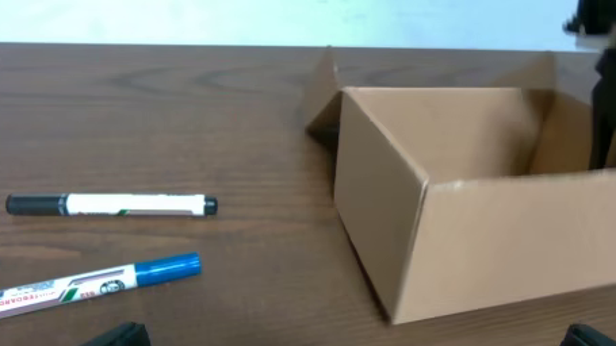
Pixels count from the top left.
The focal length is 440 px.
The surface at (496,206) or the surface at (31,233), which one's closer?
The surface at (496,206), by the look of it.

What depth would a depth sensor at the camera report for the surface at (374,293)? (Unit: inches)
Maybe 11.6 inches.

how far away is the surface at (573,158) from the camera in this shot
(Unit: inches)
Estimated at 12.8 inches.

Tell me if the surface at (282,162) is beyond 40 inches from the camera. Answer yes or no.
no

i need the depth for the surface at (168,106)
(Unit: inches)
Maybe 18.4 inches.

Taking 6.4 inches as the threshold, is the surface at (408,211) beyond it from the camera? Answer yes or no.
yes

